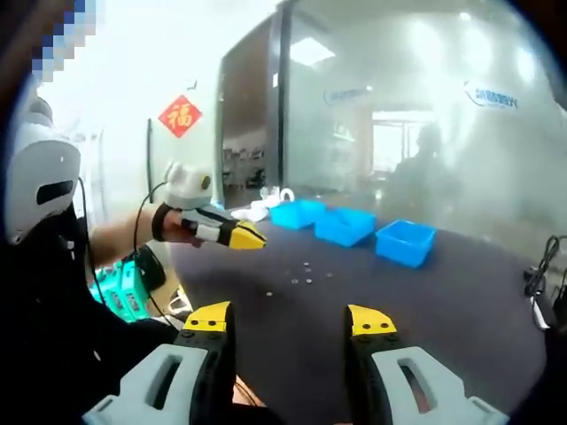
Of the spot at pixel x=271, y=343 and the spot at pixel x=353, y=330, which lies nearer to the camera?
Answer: The spot at pixel x=353, y=330 is nearer the lens.
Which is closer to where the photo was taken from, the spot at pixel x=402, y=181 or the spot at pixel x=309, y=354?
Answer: The spot at pixel x=309, y=354 is closer to the camera.
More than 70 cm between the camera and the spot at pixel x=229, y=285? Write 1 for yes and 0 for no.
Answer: 0
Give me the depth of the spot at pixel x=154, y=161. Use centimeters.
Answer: Maybe 133.2 cm.
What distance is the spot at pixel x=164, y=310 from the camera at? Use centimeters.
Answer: I'd say 104.5 cm.
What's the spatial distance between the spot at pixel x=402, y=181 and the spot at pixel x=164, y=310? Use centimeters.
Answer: About 167.5 cm, straight-line.
